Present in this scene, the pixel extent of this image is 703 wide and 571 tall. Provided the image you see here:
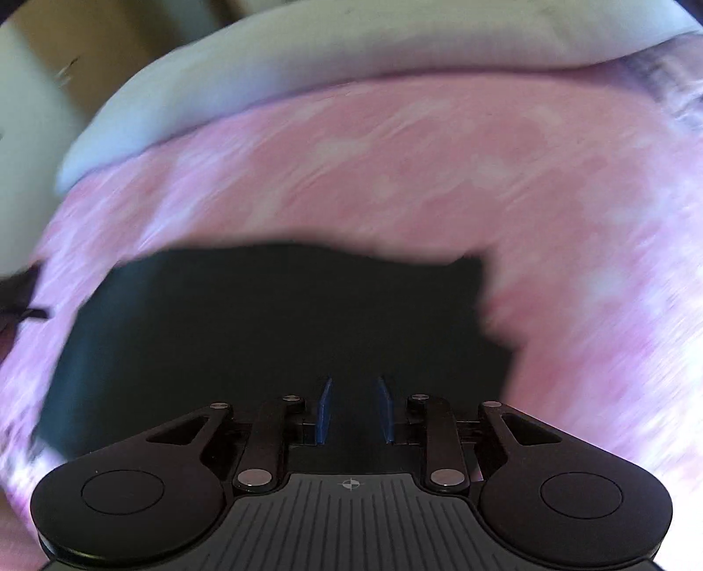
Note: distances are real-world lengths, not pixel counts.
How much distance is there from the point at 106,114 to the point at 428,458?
80.6cm

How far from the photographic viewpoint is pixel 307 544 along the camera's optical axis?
4.1 centimetres

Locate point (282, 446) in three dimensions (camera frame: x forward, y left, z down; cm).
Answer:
(7.0, 1.4, 3.4)

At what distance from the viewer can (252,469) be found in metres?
0.060

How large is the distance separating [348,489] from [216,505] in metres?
0.025

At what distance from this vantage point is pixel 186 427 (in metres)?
0.073

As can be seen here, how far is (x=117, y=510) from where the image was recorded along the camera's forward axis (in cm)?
4.0

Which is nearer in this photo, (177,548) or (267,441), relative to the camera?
(177,548)

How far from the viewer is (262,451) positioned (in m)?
0.067

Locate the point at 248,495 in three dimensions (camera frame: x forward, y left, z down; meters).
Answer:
(0.053, 0.018, 0.037)

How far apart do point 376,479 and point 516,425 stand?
44mm

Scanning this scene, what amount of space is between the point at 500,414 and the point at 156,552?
0.289ft

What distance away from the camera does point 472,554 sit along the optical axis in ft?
0.118

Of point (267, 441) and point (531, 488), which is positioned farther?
point (267, 441)

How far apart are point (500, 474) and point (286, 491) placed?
0.044 meters

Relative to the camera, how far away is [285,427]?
8.2 centimetres

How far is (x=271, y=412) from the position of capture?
0.088 meters

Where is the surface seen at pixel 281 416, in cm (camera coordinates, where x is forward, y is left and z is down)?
(8.5, 1.6, 3.1)

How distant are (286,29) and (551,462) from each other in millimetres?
591

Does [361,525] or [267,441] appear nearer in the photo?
[361,525]

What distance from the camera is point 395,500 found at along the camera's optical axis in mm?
53
